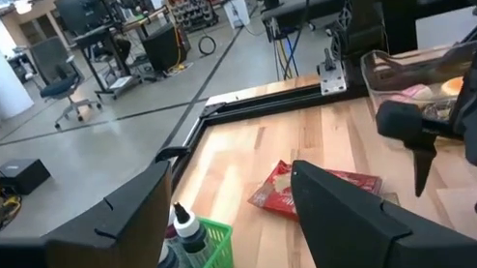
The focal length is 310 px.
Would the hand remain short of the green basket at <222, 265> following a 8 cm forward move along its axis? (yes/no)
Yes.

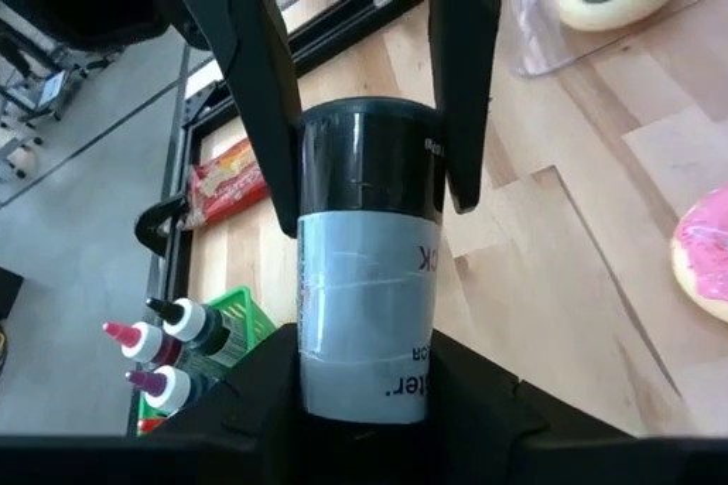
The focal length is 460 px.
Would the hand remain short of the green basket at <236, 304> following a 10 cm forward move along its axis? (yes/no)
Yes.

